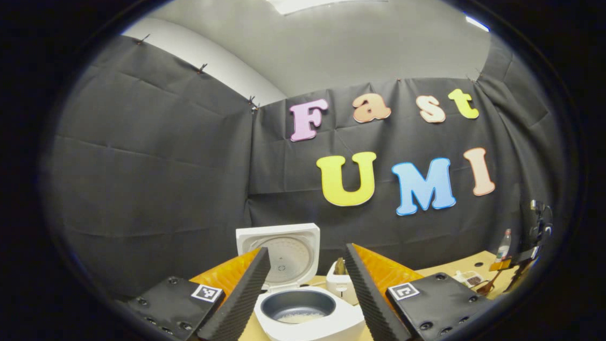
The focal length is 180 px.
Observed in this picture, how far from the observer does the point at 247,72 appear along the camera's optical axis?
89.49 inches

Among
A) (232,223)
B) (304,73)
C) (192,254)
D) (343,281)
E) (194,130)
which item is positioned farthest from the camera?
(304,73)

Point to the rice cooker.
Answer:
(309, 321)

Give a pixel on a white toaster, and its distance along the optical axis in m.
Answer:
(340,284), 0.490 m

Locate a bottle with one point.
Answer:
[504, 244]

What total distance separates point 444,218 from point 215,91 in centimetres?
174.4

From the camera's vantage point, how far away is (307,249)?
0.503 meters

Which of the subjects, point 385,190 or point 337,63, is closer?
point 385,190

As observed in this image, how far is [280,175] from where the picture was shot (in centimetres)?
115.3

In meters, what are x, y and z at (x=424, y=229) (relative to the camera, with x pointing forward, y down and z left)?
(0.682, 0.351, -0.634)

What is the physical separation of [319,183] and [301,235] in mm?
555

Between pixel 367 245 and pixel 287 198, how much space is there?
585 millimetres

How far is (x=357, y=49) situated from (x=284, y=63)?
118.7cm

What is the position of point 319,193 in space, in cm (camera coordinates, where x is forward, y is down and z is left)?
(100.0, 15.7, -9.7)

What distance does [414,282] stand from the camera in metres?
0.061

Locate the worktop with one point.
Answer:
[448, 269]

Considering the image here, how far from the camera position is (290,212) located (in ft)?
3.417

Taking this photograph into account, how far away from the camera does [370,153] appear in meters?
0.931

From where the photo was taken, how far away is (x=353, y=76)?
2.345 metres

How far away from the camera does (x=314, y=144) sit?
3.671ft

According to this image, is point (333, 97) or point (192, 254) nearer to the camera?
point (192, 254)
